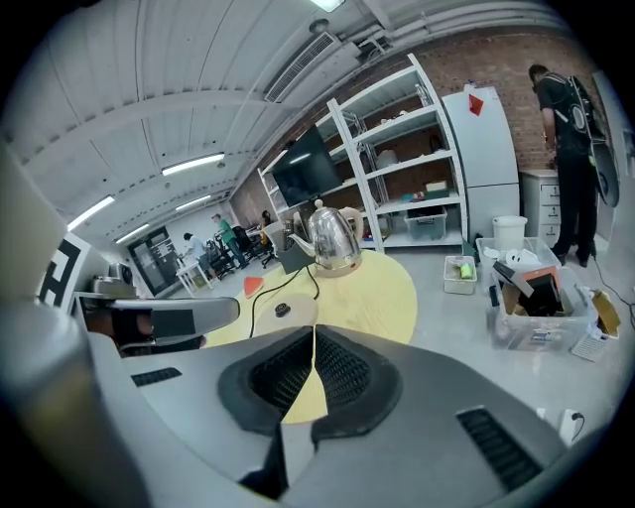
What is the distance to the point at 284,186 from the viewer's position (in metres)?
2.229

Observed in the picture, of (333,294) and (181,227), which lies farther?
(181,227)

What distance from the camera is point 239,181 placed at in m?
4.612

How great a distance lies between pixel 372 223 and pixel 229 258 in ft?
13.668

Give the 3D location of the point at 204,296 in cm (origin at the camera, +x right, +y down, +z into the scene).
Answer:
(-252.5, 106.7, 291.0)

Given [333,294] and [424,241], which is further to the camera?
[424,241]

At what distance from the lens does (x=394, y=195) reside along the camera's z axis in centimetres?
197.5

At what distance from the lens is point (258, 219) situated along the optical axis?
5027mm

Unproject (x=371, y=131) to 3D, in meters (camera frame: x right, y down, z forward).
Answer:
(0.576, -1.206, 1.240)

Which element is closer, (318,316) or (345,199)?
(318,316)

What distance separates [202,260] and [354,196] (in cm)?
381.6

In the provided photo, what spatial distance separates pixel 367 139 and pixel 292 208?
2.377m

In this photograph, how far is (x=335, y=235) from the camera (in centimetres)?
41.3

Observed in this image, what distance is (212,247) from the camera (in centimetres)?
449.8

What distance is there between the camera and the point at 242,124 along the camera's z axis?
2.217m

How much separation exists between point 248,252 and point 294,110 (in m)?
3.728

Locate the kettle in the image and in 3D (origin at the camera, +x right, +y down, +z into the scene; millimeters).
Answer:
(333, 241), at (53, -23, 414)

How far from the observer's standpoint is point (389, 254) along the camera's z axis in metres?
1.834
